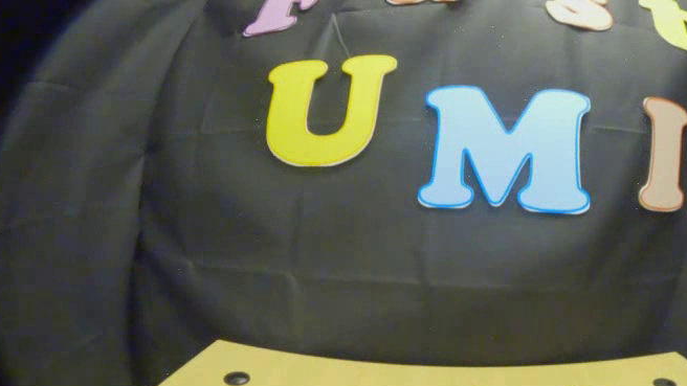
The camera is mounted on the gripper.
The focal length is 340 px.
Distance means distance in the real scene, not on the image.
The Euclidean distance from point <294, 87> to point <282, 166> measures 20.3 cm.
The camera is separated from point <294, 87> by 72.9 cm.
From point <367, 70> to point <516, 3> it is 39.1 cm.
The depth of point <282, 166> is 72.0 cm.
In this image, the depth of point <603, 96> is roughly 52.6 cm.
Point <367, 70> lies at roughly 68.1 cm from the camera.
